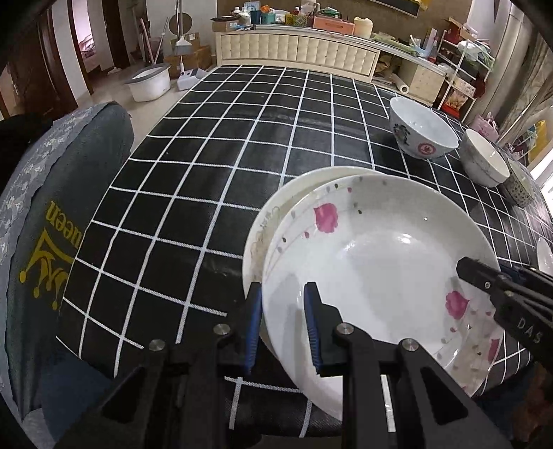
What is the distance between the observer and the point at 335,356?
0.064 meters

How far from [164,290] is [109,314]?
6.3cm

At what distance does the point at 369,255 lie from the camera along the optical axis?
0.158 meters

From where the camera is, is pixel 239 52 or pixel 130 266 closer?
pixel 130 266

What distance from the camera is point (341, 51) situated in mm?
1085

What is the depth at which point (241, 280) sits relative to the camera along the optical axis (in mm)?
159

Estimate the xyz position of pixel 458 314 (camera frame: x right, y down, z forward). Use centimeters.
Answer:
(14.7, 7.2, 11.7)

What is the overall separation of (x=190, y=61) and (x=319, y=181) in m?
1.720

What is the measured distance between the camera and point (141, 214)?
184mm

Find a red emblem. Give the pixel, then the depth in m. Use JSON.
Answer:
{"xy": [427, 149], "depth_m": 0.206}

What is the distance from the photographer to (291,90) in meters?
0.321

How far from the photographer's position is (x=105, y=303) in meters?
0.137

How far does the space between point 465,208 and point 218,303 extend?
31.9cm

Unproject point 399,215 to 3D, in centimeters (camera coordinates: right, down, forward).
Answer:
(10.4, -0.9, 16.3)

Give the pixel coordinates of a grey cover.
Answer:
[49, 213]

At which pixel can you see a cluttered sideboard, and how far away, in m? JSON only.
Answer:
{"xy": [297, 46], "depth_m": 1.108}

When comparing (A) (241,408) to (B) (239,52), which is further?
(B) (239,52)

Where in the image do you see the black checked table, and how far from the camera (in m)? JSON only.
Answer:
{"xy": [208, 169], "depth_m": 0.215}

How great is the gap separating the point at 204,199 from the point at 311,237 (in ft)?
0.355

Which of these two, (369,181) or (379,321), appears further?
(369,181)

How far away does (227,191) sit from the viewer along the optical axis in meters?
0.201
